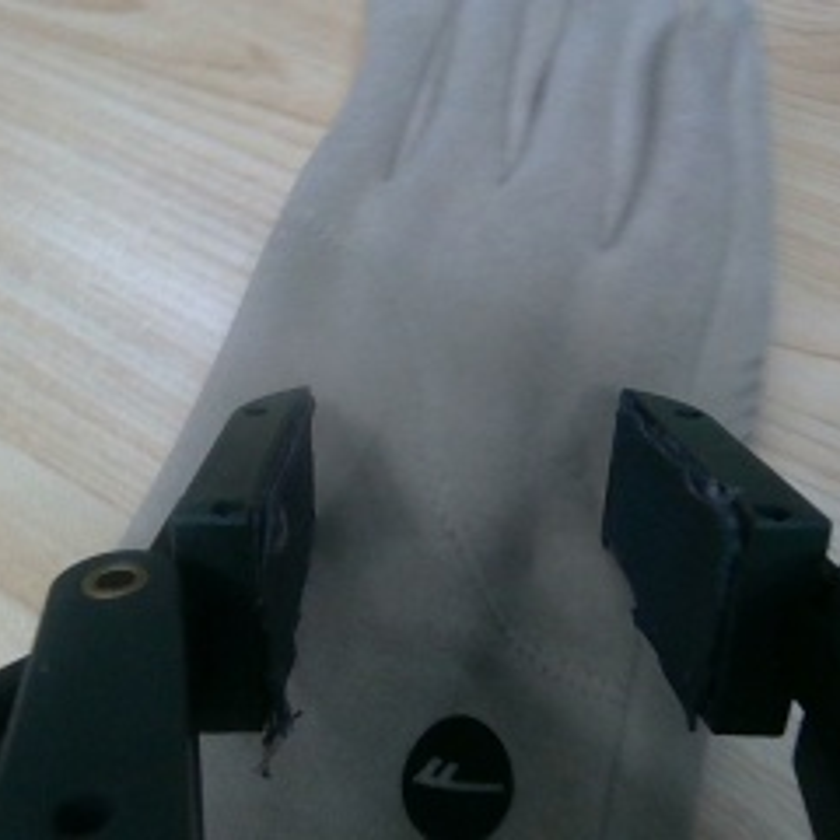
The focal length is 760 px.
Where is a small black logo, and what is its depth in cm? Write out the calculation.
Pixel: (456, 768)
Edge pixels: (404, 777), (512, 777)
Apparent size = 512 - 404 = 108 px
Real size: about 1.2 cm
Distance from the camera = focal length * real size / apparent size = 760 * 1.2 / 108 = 8.4 cm
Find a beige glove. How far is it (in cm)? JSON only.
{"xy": [516, 264], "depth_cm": 12.0}
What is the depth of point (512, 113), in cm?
14.6
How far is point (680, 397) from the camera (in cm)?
11.0
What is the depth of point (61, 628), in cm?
6.0
